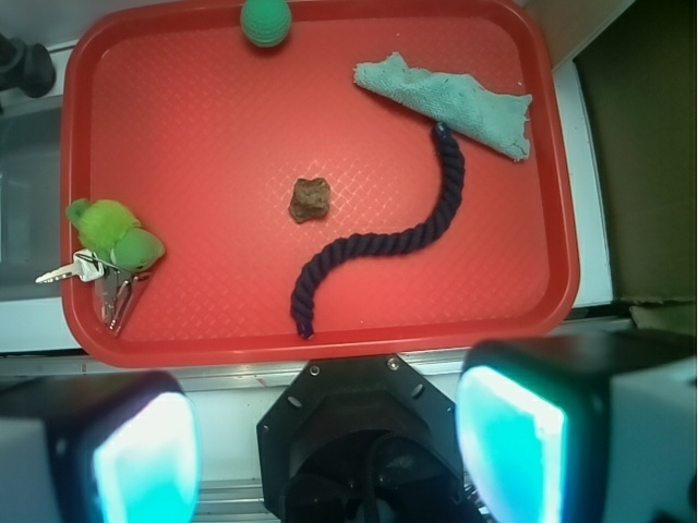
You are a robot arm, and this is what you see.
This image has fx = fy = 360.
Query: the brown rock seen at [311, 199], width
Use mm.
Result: 31 mm
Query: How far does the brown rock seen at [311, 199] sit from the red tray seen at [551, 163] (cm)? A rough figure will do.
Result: 20 cm
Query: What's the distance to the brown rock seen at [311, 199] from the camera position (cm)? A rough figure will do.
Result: 28 cm
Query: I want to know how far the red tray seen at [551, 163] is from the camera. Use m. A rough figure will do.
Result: 0.29 m
